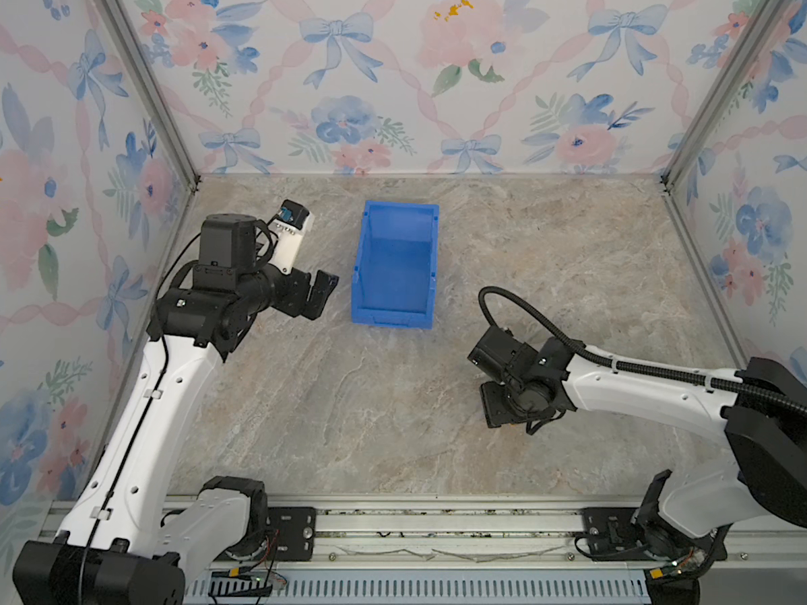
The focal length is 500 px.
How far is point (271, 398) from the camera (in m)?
0.891
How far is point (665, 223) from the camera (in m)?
1.144
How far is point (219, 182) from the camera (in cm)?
122.4
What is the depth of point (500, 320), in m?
0.987
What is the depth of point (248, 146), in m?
1.197
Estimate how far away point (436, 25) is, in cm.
96.7
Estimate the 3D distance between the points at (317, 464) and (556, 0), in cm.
91.8
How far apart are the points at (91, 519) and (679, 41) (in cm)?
114.9
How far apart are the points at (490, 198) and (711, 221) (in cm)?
48.4
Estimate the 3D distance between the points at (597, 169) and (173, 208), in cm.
103.9
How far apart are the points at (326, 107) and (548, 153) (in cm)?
53.8
